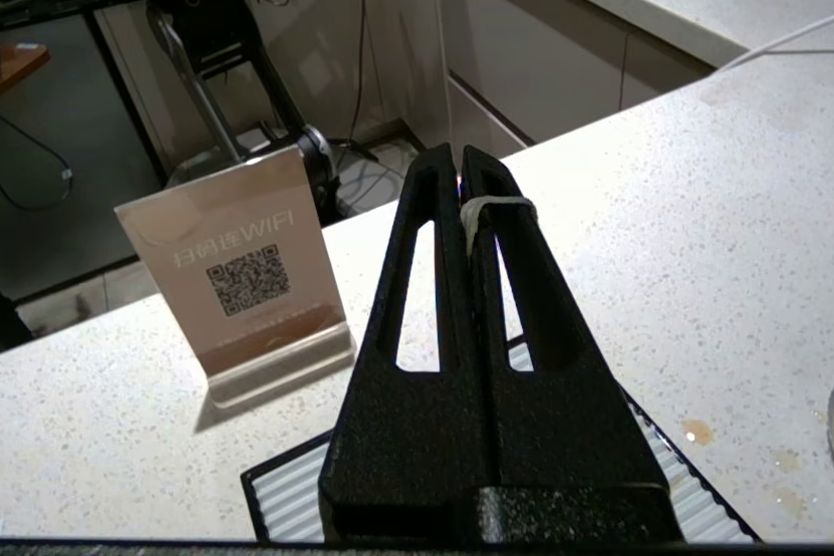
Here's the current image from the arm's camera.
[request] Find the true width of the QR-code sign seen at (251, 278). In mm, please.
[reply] Around 44 millimeters, I'd say.
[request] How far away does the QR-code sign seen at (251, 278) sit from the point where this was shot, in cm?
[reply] Approximately 40.5 centimeters.
